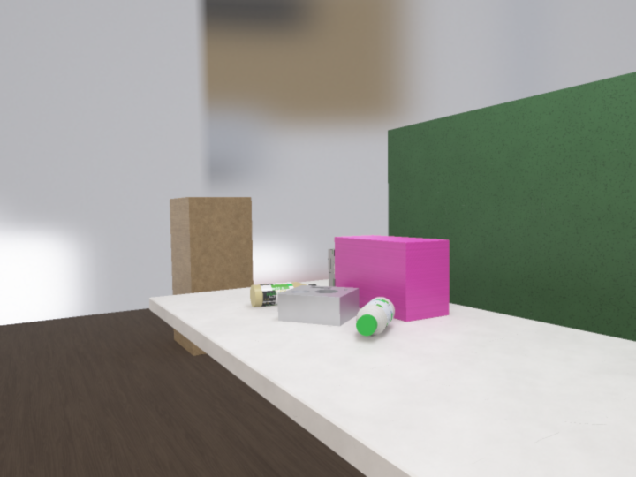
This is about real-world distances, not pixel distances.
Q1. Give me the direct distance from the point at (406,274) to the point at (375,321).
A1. ~148 mm.

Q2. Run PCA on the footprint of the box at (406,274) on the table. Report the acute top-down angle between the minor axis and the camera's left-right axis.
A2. ~29 deg.

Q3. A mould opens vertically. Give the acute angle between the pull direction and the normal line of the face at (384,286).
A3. ~90 deg.

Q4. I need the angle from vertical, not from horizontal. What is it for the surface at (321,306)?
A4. ~0 deg.

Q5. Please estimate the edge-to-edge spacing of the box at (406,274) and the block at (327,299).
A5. ~32 mm.

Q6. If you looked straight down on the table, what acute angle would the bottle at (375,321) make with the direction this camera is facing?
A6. ~19 deg.

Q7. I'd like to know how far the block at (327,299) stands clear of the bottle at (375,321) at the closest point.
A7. ~38 mm.

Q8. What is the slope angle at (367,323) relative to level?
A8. ~90 deg.

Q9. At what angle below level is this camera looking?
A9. ~3 deg.

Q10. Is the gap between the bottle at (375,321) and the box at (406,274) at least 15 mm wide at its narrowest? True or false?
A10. True.

